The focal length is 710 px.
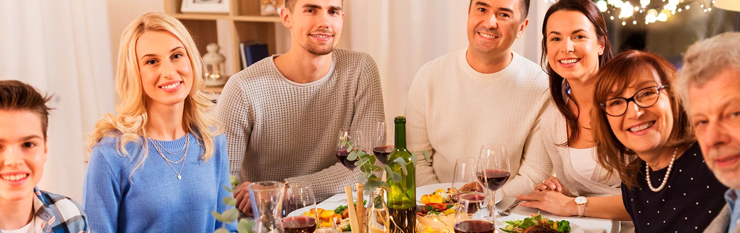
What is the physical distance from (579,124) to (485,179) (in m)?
0.71

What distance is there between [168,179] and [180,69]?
30cm

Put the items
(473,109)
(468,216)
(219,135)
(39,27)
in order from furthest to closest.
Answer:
(39,27) > (473,109) > (219,135) > (468,216)

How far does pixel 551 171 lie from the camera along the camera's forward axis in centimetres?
236

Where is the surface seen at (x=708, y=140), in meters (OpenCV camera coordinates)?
(0.55, 0.04, 1.13)

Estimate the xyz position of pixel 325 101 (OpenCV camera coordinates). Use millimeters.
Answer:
(-166, -55, 2689)

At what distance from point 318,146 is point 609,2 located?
1517 millimetres

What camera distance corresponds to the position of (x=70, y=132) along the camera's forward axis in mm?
3602

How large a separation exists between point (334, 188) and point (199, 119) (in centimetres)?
59

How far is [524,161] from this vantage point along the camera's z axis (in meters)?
2.49

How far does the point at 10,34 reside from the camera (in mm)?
3266

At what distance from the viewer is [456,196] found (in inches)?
61.4

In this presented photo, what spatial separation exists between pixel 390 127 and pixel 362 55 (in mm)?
837

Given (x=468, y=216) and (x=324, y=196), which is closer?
(x=468, y=216)

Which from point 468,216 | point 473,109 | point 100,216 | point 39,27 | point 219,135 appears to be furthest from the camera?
point 39,27

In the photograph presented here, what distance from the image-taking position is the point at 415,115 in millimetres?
2746

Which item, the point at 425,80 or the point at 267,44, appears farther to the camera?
the point at 267,44

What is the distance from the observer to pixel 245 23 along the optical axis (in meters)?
3.67

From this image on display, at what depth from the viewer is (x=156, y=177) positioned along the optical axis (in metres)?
1.92

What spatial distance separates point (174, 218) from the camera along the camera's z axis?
6.44ft

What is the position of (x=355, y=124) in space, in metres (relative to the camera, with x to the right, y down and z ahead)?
(-0.06, 0.03, 2.72)

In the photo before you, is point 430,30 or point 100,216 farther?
point 430,30

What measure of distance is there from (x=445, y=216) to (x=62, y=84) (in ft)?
8.19
